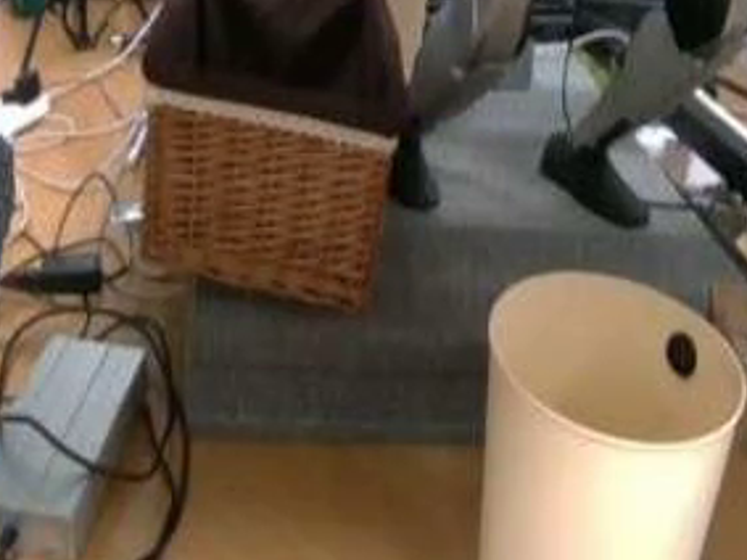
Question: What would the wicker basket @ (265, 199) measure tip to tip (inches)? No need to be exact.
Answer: Best guess, 11 inches.

